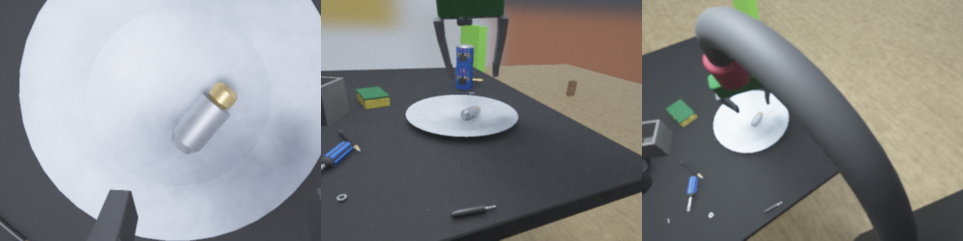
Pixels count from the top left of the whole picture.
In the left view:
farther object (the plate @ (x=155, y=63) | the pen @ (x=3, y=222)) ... pen
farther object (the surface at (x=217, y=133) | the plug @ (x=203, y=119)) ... surface at (x=217, y=133)
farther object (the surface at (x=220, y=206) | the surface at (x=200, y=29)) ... surface at (x=220, y=206)
